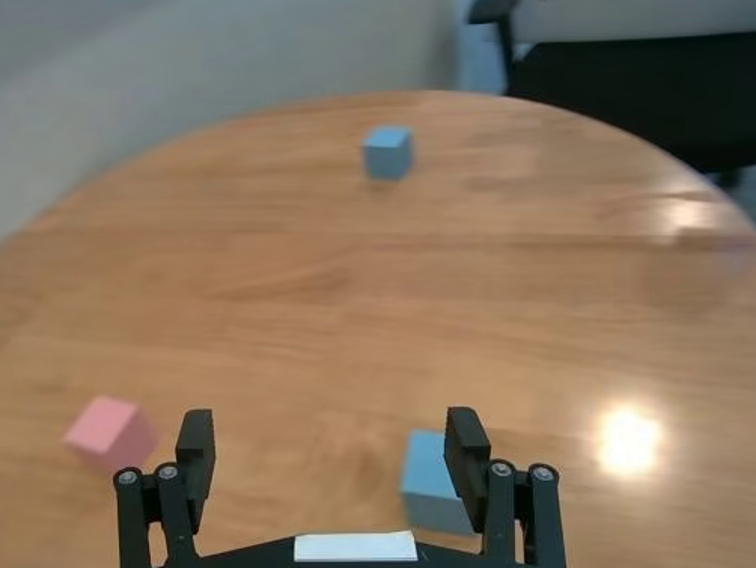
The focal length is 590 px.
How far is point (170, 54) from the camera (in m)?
0.677
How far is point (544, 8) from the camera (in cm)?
128.8
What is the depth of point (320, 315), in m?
0.375
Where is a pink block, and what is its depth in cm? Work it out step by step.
Location: (113, 433)
Opposite edges: (85, 411), (144, 459)
Size in pixels = sqrt((144 - 85)**2 + (459 - 411)**2) = 76 px
Physical size ~ 4.1 cm
Depth = focal length * physical size / size in pixels = 590 * 4.1 / 76 = 31.8 cm
